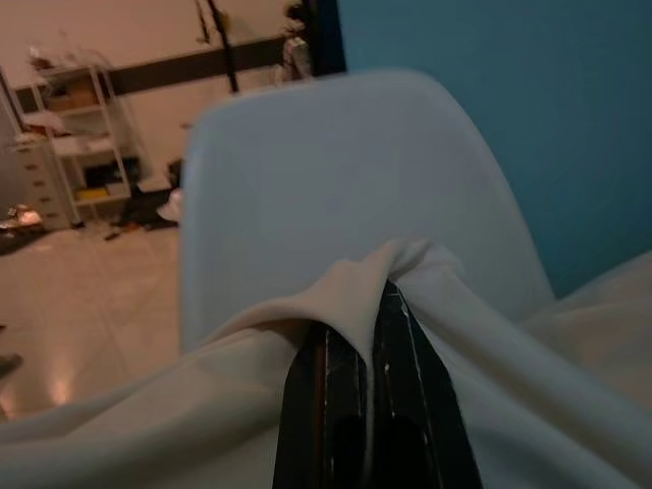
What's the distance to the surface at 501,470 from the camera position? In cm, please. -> That's 8.3 cm.
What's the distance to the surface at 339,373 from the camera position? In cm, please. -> That's 7.2 cm.
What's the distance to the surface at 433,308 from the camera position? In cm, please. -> That's 10.4 cm.
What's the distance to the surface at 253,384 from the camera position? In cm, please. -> That's 8.9 cm.
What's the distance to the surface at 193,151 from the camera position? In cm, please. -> That's 34.6 cm.
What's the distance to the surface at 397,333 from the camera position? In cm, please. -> That's 7.8 cm.
